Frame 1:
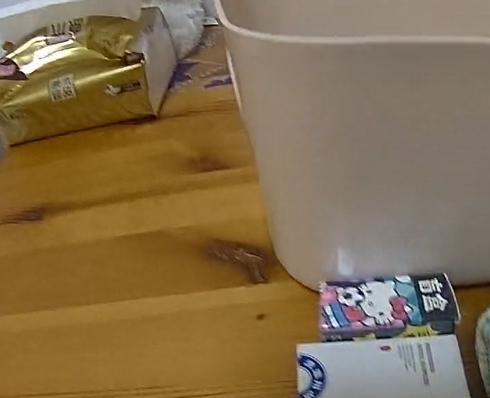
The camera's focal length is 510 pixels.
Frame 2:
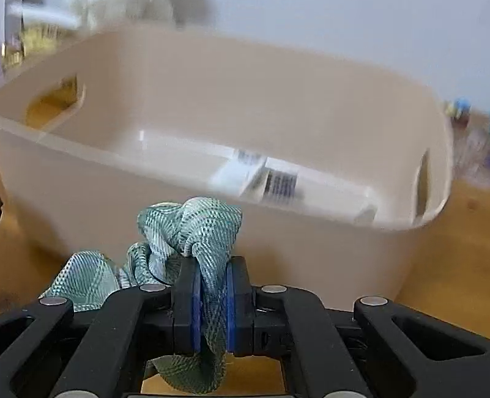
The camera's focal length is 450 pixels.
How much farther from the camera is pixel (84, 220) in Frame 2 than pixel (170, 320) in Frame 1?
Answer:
4.0 centimeters.
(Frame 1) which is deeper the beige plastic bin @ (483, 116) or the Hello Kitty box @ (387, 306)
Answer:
The Hello Kitty box.
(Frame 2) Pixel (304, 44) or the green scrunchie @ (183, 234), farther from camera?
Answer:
Pixel (304, 44).
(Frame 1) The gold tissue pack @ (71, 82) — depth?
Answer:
Roughly 36.3 centimeters.
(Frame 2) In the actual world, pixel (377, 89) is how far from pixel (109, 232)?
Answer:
Roughly 24.0 centimeters.
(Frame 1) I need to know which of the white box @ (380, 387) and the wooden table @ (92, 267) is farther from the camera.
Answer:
The wooden table.
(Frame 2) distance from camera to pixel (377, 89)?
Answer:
Roughly 36.0 centimeters.
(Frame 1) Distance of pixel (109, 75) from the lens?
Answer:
Roughly 36.1 centimeters.
